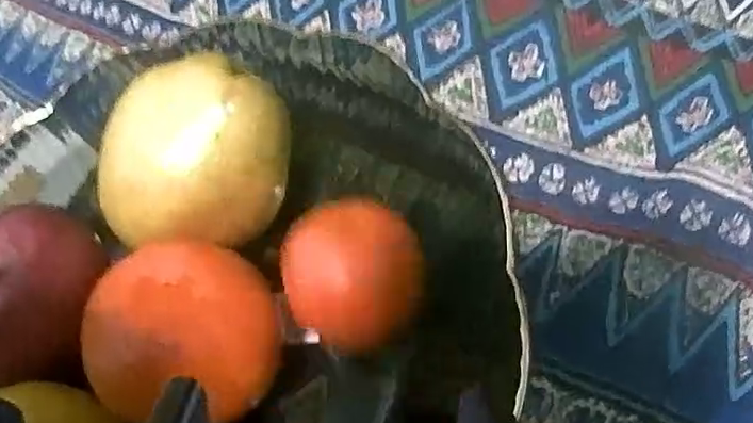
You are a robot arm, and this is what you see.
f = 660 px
The small orange fruit at x=353, y=267 is fixed in place; which horizontal direction should the dark red apple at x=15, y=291 be shifted to reach it?
=> Right
For grasp planning: is the width of the small orange fruit at x=353, y=267 more than 2 centimeters? (yes/no)
=> Yes
